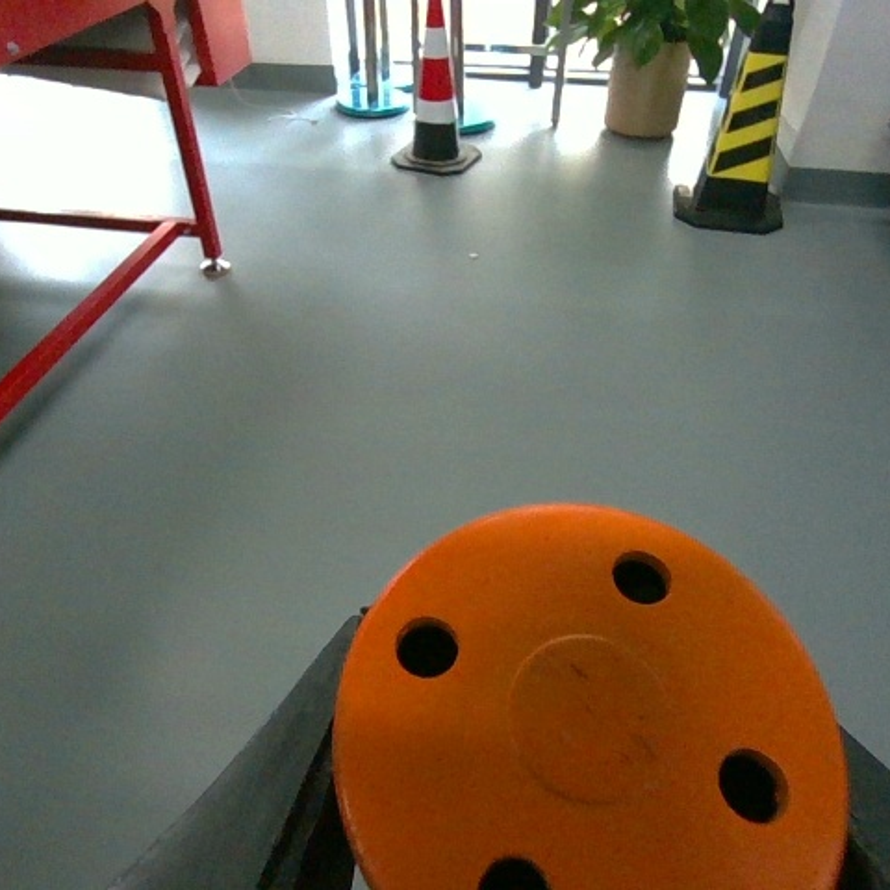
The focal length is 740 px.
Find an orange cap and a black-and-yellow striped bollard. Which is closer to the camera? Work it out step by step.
Orange cap: pixel (579, 709), depth ≈ 6.5 cm
Black-and-yellow striped bollard: pixel (744, 134), depth ≈ 225.9 cm
Depths: 6.5 < 225.9
Closer: orange cap
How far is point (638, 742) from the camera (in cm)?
6.4
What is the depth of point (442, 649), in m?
0.069
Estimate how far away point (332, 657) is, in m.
0.073
